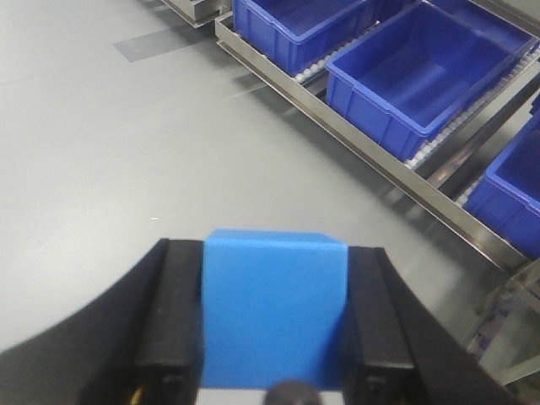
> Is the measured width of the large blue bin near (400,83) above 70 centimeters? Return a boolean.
False
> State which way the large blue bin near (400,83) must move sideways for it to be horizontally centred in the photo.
Left.
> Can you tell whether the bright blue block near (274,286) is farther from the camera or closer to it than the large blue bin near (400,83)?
Closer.
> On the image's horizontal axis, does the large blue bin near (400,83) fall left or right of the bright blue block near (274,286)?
Right.
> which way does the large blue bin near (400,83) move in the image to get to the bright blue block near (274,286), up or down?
Down.
